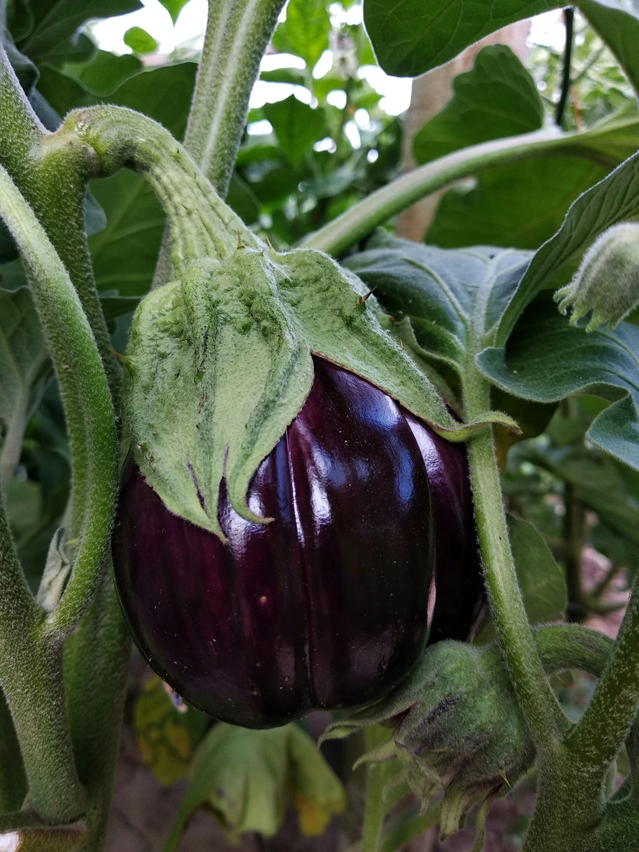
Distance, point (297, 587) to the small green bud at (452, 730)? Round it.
3 inches

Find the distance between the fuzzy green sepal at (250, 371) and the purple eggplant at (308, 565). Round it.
2 inches

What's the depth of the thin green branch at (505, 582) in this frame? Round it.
12 inches

